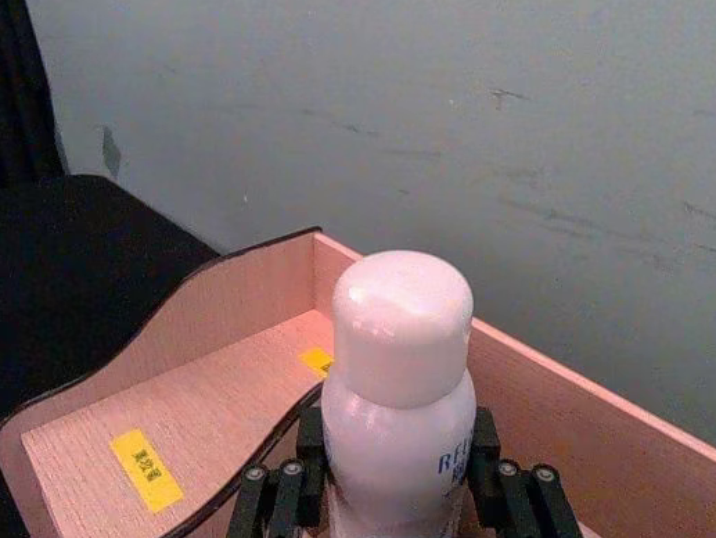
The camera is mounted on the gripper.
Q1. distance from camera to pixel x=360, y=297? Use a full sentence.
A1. The scene depth at pixel x=360, y=297 is 12.2 cm.

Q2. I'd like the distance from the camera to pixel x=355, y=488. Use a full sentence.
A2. The camera is separated from pixel x=355, y=488 by 14.2 cm.

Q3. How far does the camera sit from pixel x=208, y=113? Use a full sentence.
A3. As far as I can tell, pixel x=208, y=113 is 53.5 cm from the camera.

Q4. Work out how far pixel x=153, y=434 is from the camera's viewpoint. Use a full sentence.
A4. Along the camera's viewing axis, pixel x=153, y=434 is 26.0 cm out.

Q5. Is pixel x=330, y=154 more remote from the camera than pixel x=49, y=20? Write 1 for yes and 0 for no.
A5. 0

